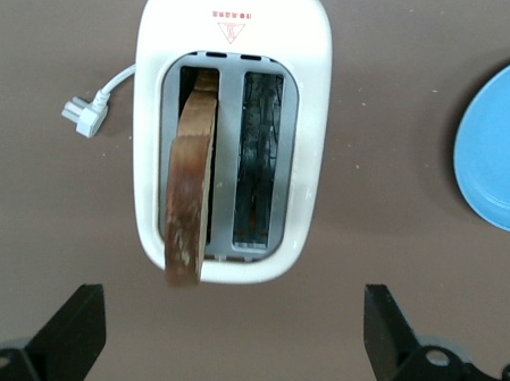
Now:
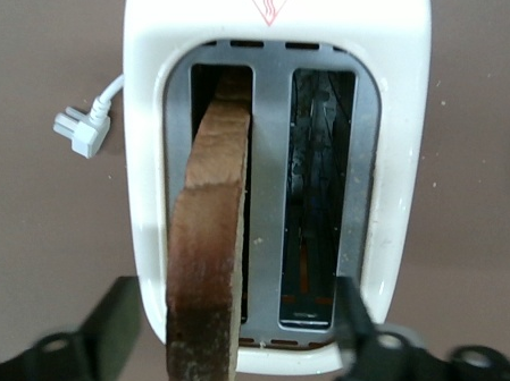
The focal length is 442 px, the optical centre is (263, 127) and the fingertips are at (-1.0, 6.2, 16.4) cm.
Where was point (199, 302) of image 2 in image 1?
[184, 196]
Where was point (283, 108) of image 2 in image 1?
[238, 96]
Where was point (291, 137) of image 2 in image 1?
[243, 117]
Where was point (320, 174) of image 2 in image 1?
[270, 154]
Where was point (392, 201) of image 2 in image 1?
[307, 162]
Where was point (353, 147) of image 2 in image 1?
[282, 125]
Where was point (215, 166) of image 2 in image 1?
[194, 125]
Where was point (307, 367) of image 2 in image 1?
[250, 276]
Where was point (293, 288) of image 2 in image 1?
[243, 227]
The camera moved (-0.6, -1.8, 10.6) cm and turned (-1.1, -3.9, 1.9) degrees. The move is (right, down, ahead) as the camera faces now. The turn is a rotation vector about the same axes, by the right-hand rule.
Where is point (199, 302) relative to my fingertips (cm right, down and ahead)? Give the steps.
Match in image 1: (184, 196)
Lens distortion: small
Without the rotation = (184, 196) rotated by (1.1, 3.9, -1.9) degrees = (217, 189)
Shift in y = 189 - 302 = -113 px
Pixels from centre = 189 - 127 = 62 px
Depth = (focal length · move down - pixels from centre · move ahead) / shift = (442 · (-1.8) - 62 · 10.6) / (-113) = (-795.6 - 657.2) / (-113) = -1452.8 / (-113) = 12.9 cm
Right of the camera = (x - centre x) · depth / focal length = (199 - 263) · 12.9 / 442 = -1.9 cm
Down from the camera = (y - centre y) · depth / focal length = (302 - 127) · 12.9 / 442 = 5.1 cm
From the fingertips = (right, down, depth) - fingertips = (-1.9, 5.1, 12.9) - (-1.0, 6.2, 16.4) = (-0.9, -1.1, -3.5) cm
Between the fingers? maybe
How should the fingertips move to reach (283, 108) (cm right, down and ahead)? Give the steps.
Match in image 1: (238, 96)
Lens distortion: small
Without the rotation = (238, 96) rotated by (1.1, 3.9, -1.9) degrees = (267, 88)
Shift in y = 88 - 108 = -20 px
Pixels from centre = 88 - 127 = -39 px
Depth = (focal length · move down - pixels from centre · move ahead) / shift = (442 · (-1.8) - (-39) · 10.6) / (-20) = (-795.6 - (-413.4)) / (-20) = -382.2 / (-20) = 19.1 cm
Right of the camera = (x - centre x) · depth / focal length = (283 - 263) · 19.1 / 442 = 0.9 cm
Down from the camera = (y - centre y) · depth / focal length = (108 - 127) · 19.1 / 442 = -0.8 cm
From the fingertips = (right, down, depth) - fingertips = (0.9, -0.8, 19.1) - (-1.0, 6.2, 16.4) = (1.9, -7.0, 2.7) cm
Between the fingers? no
